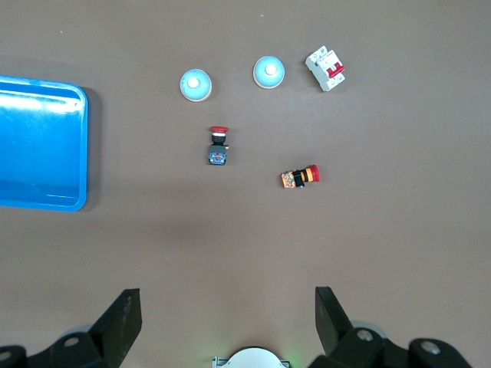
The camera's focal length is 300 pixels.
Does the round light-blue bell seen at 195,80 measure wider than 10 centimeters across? No
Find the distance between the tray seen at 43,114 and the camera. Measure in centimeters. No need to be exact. Looks like 61 centimeters.
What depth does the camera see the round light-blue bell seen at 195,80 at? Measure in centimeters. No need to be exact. 57 centimeters from the camera.
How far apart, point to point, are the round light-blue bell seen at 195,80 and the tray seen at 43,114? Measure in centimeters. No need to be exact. About 33 centimeters.
